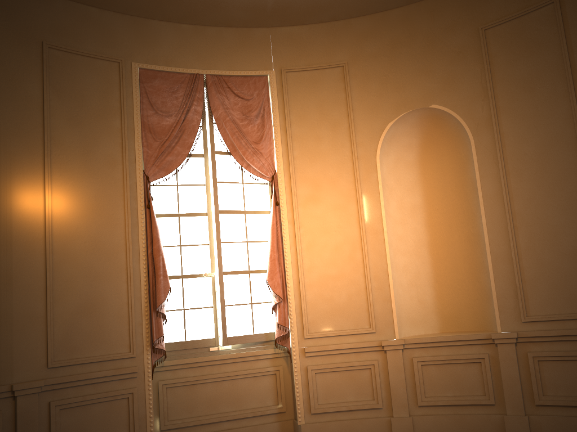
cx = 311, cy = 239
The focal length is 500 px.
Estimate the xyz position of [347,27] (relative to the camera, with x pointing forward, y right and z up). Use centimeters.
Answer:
(530, 38, 225)

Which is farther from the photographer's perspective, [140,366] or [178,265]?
[178,265]

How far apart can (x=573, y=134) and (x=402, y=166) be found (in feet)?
5.51

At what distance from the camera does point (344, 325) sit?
4.90m

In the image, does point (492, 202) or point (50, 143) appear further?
point (492, 202)

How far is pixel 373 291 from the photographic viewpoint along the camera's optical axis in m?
4.92

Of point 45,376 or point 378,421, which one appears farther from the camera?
point 378,421

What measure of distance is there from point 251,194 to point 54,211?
1850 mm

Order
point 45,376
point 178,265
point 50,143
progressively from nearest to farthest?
1. point 45,376
2. point 50,143
3. point 178,265

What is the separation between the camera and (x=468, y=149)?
497cm

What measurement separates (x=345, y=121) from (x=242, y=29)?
1475 mm

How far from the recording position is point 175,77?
197 inches

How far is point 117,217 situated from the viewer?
454 centimetres

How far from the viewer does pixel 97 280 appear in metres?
4.35

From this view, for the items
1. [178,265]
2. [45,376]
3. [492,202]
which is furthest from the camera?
[178,265]

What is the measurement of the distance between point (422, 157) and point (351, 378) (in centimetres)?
244

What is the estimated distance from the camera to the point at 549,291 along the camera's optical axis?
4327 millimetres

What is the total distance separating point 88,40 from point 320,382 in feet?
12.8

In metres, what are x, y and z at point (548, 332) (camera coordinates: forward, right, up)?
(4.27, 2.02, -0.80)

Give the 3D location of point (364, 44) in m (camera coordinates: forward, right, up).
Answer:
(5.24, 0.55, 2.04)

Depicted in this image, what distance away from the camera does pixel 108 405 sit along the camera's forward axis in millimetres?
4239

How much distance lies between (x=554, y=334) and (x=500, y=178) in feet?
4.81

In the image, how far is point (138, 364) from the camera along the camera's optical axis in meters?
4.42
